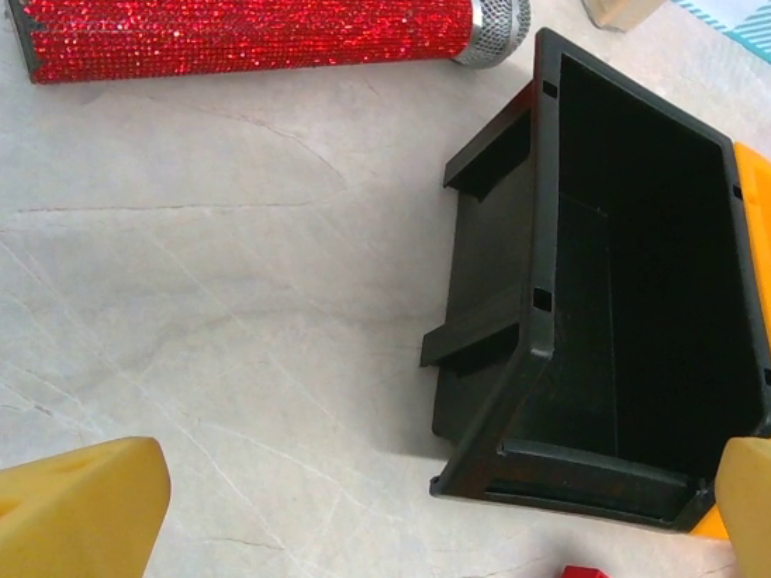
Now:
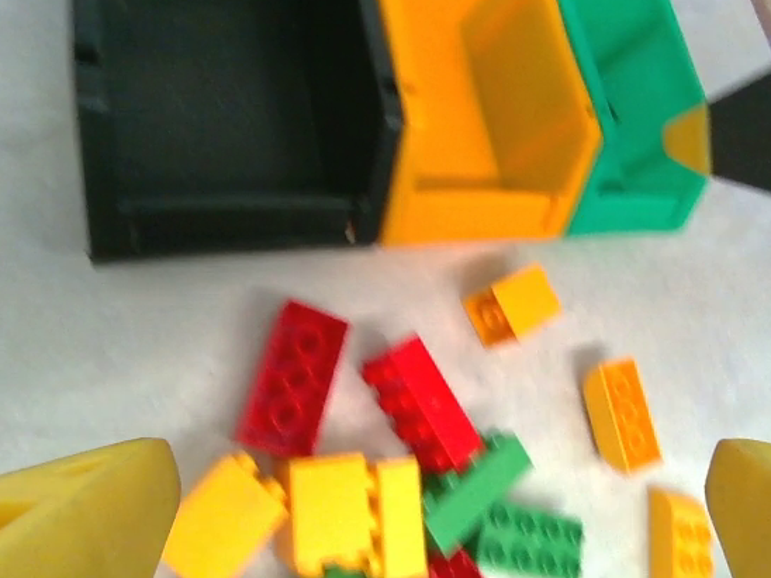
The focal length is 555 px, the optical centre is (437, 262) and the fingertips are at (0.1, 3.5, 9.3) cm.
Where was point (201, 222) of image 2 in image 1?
[550, 474]
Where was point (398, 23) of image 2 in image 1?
out of view
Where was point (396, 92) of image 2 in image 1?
out of view
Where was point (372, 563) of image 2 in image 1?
out of view
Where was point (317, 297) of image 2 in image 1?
[597, 559]
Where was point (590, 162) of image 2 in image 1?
out of view
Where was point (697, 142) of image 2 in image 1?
out of view
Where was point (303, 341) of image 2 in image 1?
out of view
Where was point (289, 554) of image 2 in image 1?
out of view
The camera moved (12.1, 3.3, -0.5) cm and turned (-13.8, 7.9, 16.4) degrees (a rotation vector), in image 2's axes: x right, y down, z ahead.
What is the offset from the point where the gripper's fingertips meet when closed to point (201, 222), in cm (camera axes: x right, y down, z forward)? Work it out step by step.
In image 1: (550, 474)
Lens distortion: small
Corrected for the turn = (550, 474) rotated by (13.8, -7.9, -16.4) degrees = (501, 303)
Parallax in x = 501 - 201 = 300 px
Pixels from centre = 501 - 437 = 64 px
Depth = (focal length * move right - pixels from centre * move ahead) / parallax = (555 * 12.1 - 64 * (-0.5)) / 300 = (6715.5 - (-32)) / 300 = 6747.5 / 300 = 22.5 cm
Right of the camera = (x - centre x) * depth / focal length = (201 - 437) * 22.5 / 555 = -9.6 cm
Down from the camera = (y - centre y) * depth / focal length = (222 - 262) * 22.5 / 555 = -1.6 cm
From the fingertips = (right, down, depth) - fingertips = (-9.6, -1.6, 22.5) - (0.1, 3.5, 9.3) = (-9.7, -5.1, 13.2) cm
Would the fingertips close on that exact spot? no
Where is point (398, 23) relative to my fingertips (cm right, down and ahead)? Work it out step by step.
In image 1: out of view, so can't triangulate
Depth by eye ~ 25.2 cm
Right of the camera = (x - centre x) * depth / focal length = (398 - 437) * 25.2 / 555 = -1.8 cm
Down from the camera = (y - centre y) * depth / focal length = (23 - 262) * 25.2 / 555 = -10.9 cm
From the fingertips = (right, down, depth) - fingertips = (-1.8, -10.9, 25.2) - (0.1, 3.5, 9.3) = (-1.9, -14.4, 15.9) cm
Would the fingertips close on that exact spot? no
